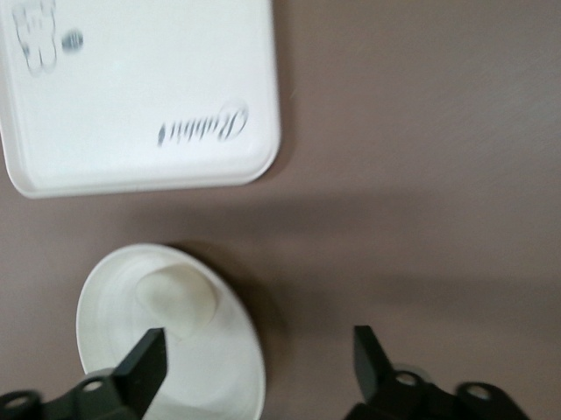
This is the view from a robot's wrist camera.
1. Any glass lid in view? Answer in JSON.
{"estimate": false}
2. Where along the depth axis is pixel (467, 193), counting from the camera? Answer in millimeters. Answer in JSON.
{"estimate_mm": 214}
